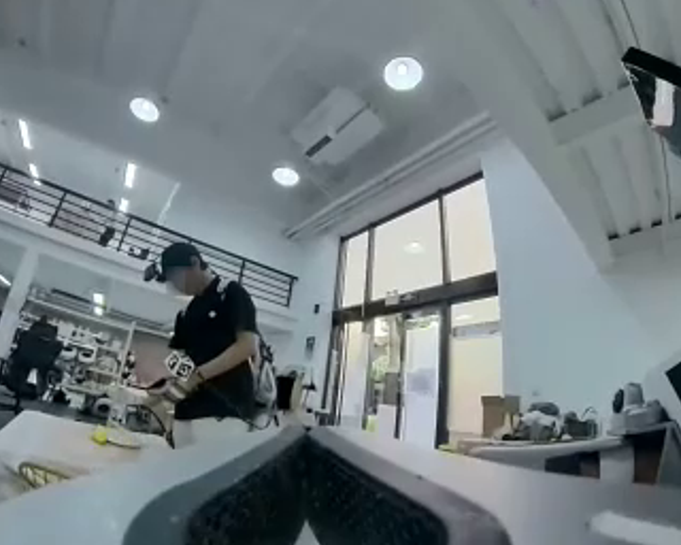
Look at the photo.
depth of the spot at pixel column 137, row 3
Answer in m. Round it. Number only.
3.4
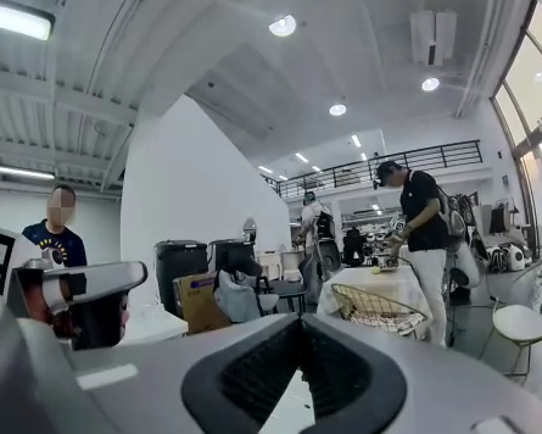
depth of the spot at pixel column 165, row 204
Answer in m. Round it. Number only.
2.3
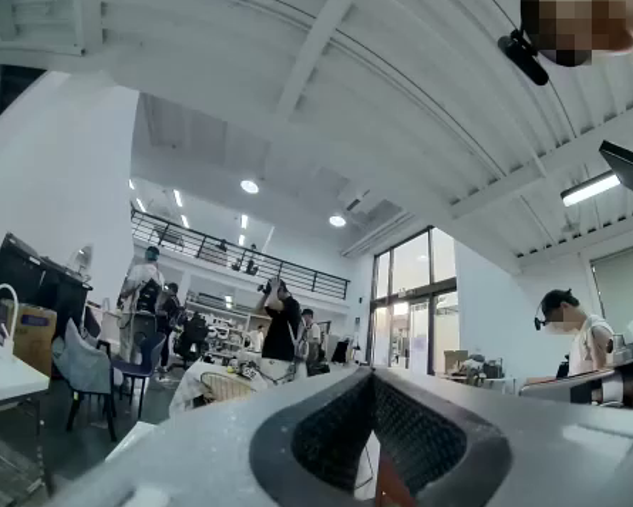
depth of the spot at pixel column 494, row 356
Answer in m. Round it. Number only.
2.5
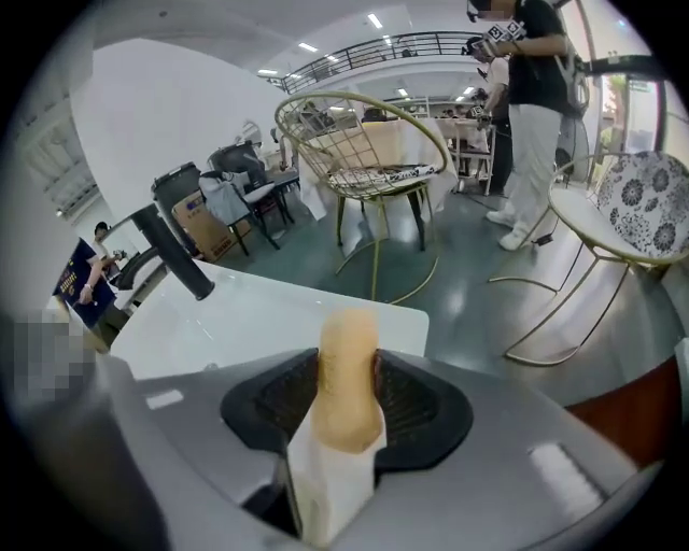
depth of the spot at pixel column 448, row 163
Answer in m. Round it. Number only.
0.5
